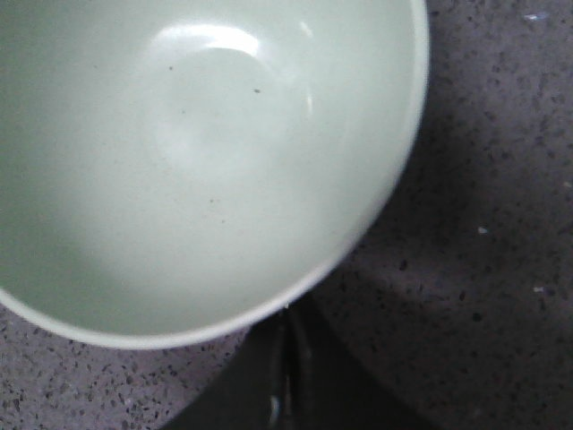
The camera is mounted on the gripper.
[request] Estimate how far the spot at pixel column 250, row 375 lies from the spot at pixel column 70, row 116 in the physical scene. Give it in cm.
[reply] Straight-line distance, the spot at pixel column 70, row 116 to the spot at pixel column 250, row 375: 11.6cm.
[request] Let me know the depth of the spot at pixel column 250, row 375. Give it in cm.
[reply] Seen from the camera, the spot at pixel column 250, row 375 lies at a depth of 7.5cm.
[request] camera distance: the spot at pixel column 79, row 327 less than the spot at pixel column 219, row 103?
[reply] Yep.
